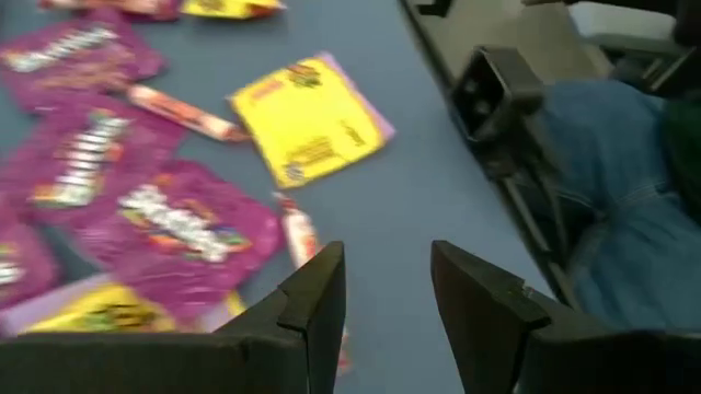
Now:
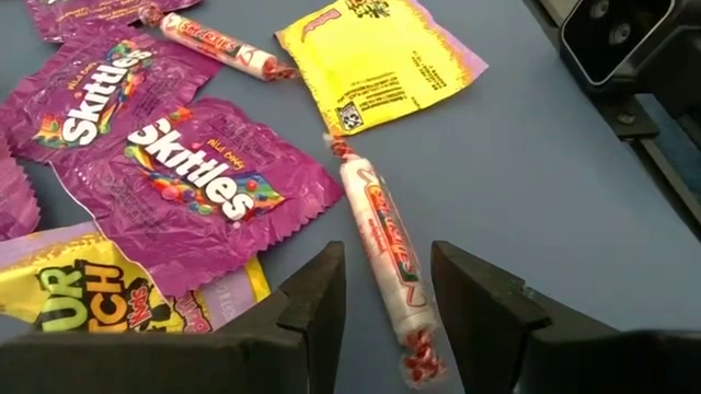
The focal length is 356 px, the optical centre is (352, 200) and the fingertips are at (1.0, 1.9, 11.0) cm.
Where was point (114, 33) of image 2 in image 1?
[88, 102]
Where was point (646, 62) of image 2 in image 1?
[503, 129]
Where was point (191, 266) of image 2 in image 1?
[187, 300]
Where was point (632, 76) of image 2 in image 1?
[496, 136]
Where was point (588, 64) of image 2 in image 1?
[467, 124]
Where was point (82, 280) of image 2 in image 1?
[109, 318]
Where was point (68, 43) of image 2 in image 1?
[48, 113]
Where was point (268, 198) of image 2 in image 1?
[238, 244]
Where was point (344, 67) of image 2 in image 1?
[288, 132]
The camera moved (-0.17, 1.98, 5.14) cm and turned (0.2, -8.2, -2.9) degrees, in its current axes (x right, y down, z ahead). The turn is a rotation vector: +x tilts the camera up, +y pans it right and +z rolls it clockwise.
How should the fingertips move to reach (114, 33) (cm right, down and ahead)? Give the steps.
Same point in image 1: (88, 102)
Lens distortion: small
Corrected for the turn = (88, 102) rotated by (-0.2, 8.2, 2.9) degrees = (165, 101)
Disparity in y = 101 - 33 = 68 px
Pixels from centre = 101 - 200 = -99 px
Depth = (focal length * move down - pixels from centre * move ahead) / disparity = (356 * 1.98 - (-99) * 5.14) / 68 = (704.88 - (-508.86)) / 68 = 1213.74 / 68 = 17.8 cm
Right of the camera: about -12.1 cm
Down from the camera: about -8.5 cm
Offset = (right, down, depth) - fingertips = (-12.1, -8.5, 17.8) - (1.0, 1.9, 11.0) = (-13.1, -10.4, 6.8) cm
Between the fingers? no
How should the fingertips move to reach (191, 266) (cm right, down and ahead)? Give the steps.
Same point in image 1: (187, 300)
Lens distortion: small
Corrected for the turn = (187, 300) rotated by (-0.2, 8.2, 2.9) degrees = (241, 289)
Disparity in x = 241 - 191 = 50 px
Pixels from centre = 241 - 352 = -111 px
Depth = (focal length * move right - pixels from centre * move ahead) / disparity = (356 * (-0.17) - (-111) * 5.14) / 50 = (-60.52 - (-570.54)) / 50 = 510.02 / 50 = 10.2 cm
Right of the camera = (x - centre x) * depth / focal length = (191 - 352) * 10.2 / 356 = -4.6 cm
Down from the camera = (y - centre y) * depth / focal length = (266 - 200) * 10.2 / 356 = 1.9 cm
Offset = (right, down, depth) - fingertips = (-4.6, 1.9, 10.2) - (1.0, 1.9, 11.0) = (-5.6, 0.0, -0.8) cm
Between the fingers? no
